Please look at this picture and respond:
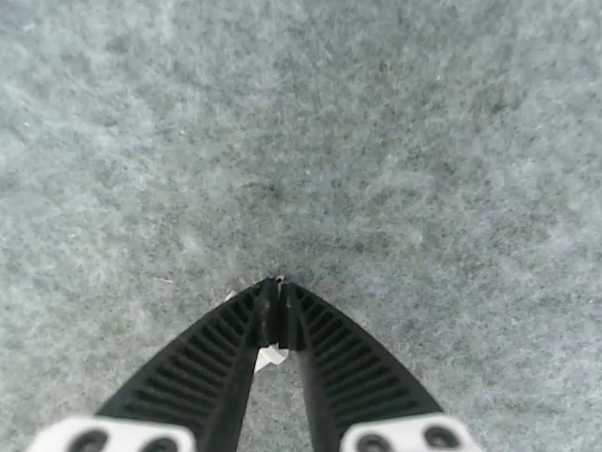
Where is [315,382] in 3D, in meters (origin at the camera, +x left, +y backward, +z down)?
(-0.004, -0.091, 0.034)

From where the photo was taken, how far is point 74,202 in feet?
0.418

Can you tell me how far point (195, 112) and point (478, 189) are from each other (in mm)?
85

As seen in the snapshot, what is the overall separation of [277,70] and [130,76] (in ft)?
0.135

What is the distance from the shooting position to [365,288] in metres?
0.132

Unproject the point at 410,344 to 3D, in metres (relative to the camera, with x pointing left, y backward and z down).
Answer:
(-0.036, -0.136, 0.039)

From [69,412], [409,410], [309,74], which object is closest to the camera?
[409,410]

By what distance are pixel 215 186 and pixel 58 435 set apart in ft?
0.240

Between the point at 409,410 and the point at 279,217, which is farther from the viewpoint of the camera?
the point at 279,217

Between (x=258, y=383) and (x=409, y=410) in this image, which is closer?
(x=409, y=410)

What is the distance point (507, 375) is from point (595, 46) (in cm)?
10.2

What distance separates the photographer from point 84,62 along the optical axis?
11.9 cm

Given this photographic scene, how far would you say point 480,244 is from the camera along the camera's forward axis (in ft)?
0.426

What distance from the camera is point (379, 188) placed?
4.96 inches

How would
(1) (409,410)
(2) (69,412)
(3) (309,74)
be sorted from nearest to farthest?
1. (1) (409,410)
2. (3) (309,74)
3. (2) (69,412)

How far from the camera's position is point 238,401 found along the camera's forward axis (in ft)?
0.311

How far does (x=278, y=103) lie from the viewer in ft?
0.397

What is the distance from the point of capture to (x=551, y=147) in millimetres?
124

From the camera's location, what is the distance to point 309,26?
0.117m

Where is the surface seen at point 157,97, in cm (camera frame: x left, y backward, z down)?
(3.9, -12.1, -3.5)

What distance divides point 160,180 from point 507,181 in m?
0.102

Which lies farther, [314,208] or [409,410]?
[314,208]

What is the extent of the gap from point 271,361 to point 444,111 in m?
0.092
